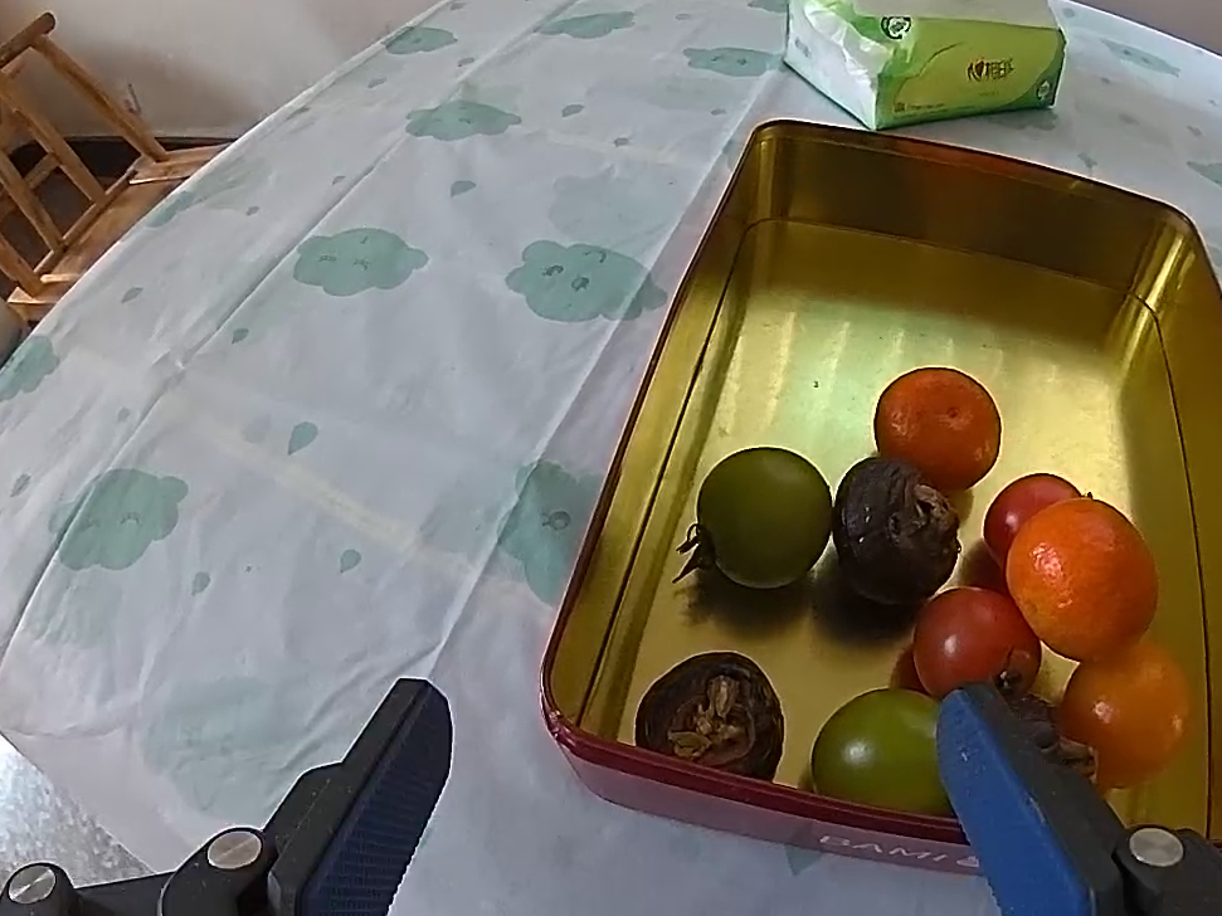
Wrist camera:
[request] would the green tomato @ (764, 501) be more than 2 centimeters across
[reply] Yes
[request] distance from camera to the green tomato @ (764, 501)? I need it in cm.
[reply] About 19.1 centimeters.
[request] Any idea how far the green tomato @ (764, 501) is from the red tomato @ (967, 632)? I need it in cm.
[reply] I'd say 5.9 centimeters.
